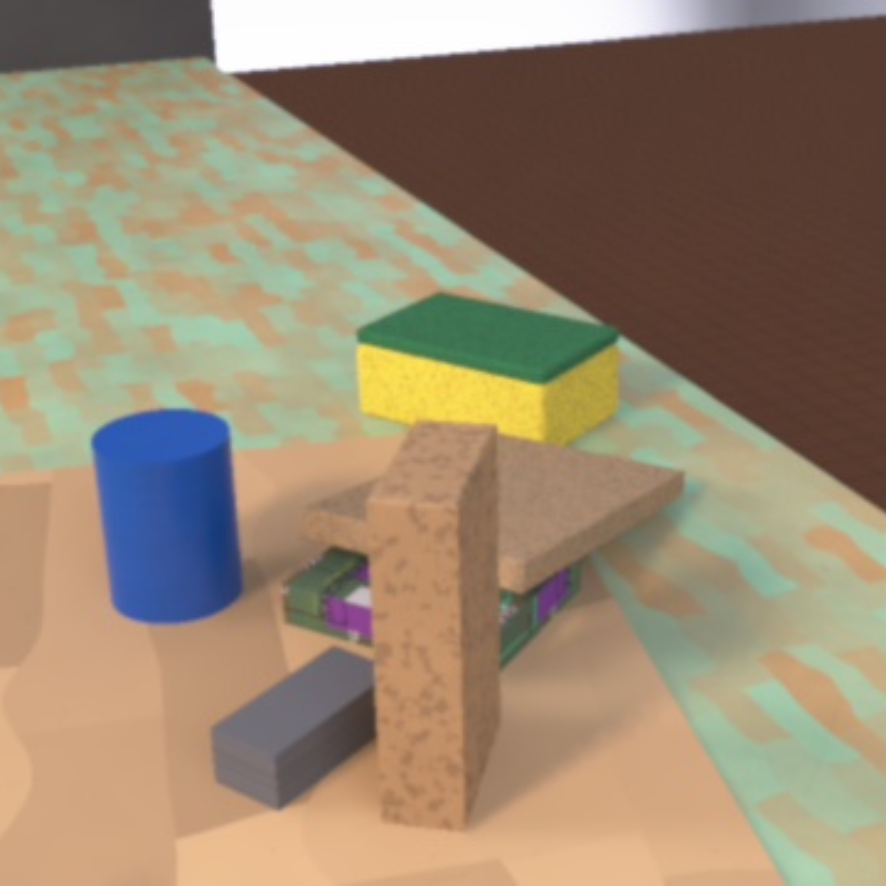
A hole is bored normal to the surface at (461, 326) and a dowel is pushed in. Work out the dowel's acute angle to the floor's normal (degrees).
Approximately 0°
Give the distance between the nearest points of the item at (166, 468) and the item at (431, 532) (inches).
Approximately 3.5in
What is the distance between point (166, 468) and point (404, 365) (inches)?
Approximately 6.7in
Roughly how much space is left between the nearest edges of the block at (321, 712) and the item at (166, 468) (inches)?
Approximately 2.5in
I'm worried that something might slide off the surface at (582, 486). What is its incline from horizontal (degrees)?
Approximately 10°
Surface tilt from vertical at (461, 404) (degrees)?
Approximately 0°
